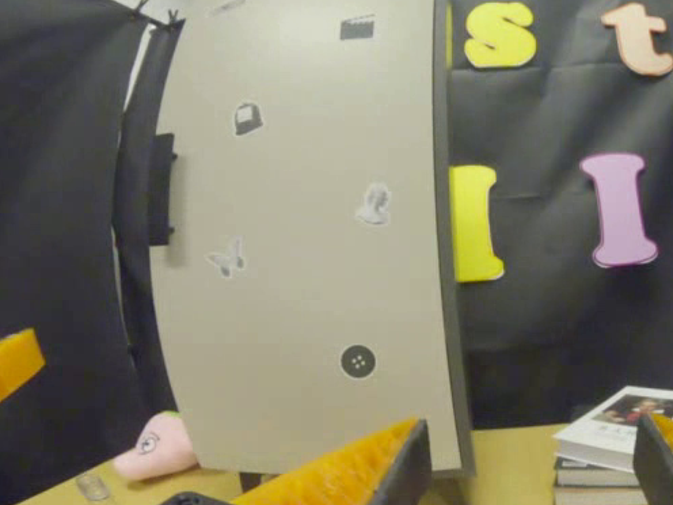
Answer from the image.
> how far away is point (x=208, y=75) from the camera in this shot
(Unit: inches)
21.2 in.
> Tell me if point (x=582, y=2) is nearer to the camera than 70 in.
yep
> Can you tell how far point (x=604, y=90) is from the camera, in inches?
32.2 in or so.
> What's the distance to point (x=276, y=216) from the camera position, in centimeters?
Somewhere near 50.6 cm.
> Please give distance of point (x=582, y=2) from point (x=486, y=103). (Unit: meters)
Best guess: 0.492 m.
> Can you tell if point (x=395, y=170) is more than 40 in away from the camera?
nope
